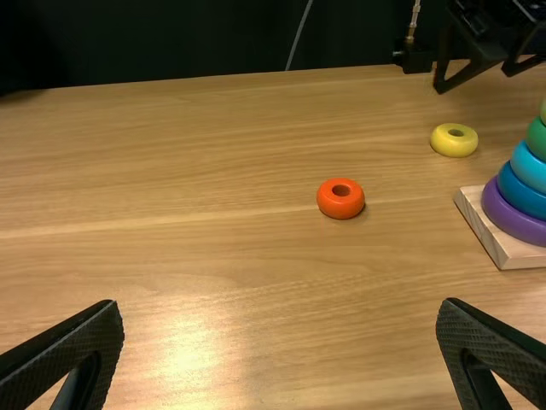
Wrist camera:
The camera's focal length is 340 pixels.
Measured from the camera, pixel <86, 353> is 65 millimetres away.
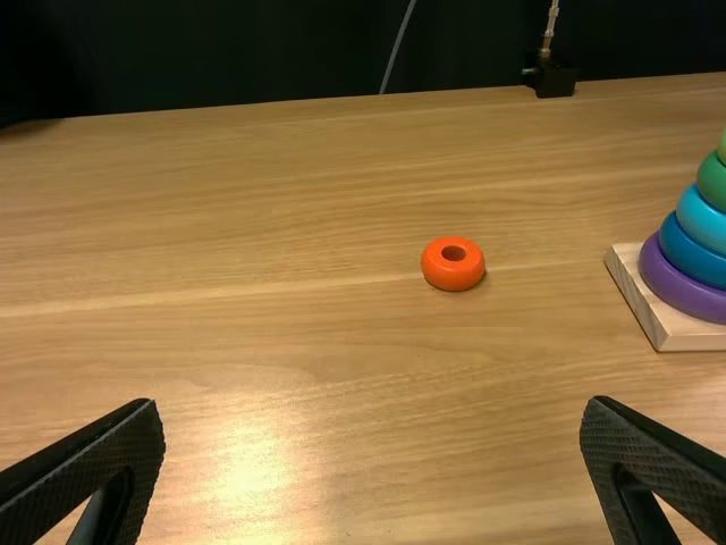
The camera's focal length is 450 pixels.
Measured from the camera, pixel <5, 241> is 367 millimetres away.
